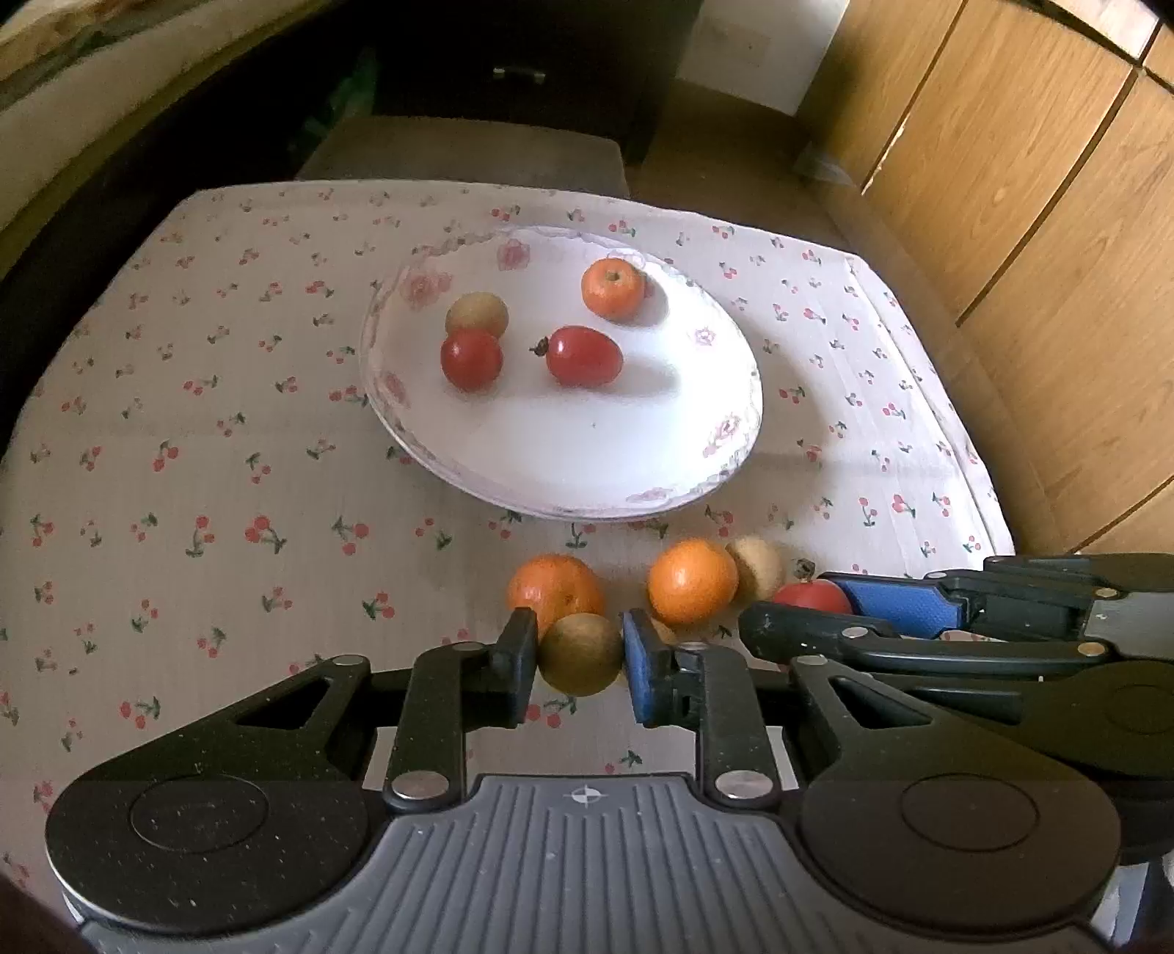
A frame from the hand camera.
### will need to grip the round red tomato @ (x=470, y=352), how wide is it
Best guess: 1.1 inches.

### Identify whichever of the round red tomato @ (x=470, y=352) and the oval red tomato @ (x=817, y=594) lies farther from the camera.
I think the round red tomato.

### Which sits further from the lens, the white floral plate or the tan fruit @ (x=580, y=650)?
The white floral plate is further away.

